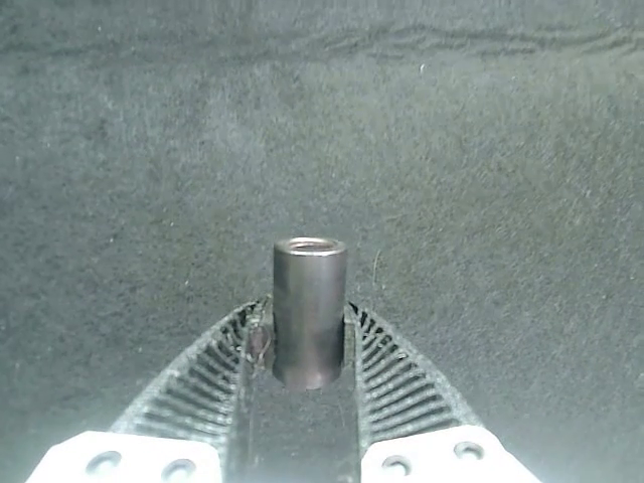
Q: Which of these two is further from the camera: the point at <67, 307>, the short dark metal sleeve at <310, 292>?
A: point at <67, 307>
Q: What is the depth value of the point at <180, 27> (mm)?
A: 170
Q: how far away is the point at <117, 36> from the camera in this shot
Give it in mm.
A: 162
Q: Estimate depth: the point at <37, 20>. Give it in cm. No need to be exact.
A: 15
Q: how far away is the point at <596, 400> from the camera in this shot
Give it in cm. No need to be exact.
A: 18
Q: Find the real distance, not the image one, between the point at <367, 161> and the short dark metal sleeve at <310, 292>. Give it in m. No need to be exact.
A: 0.08
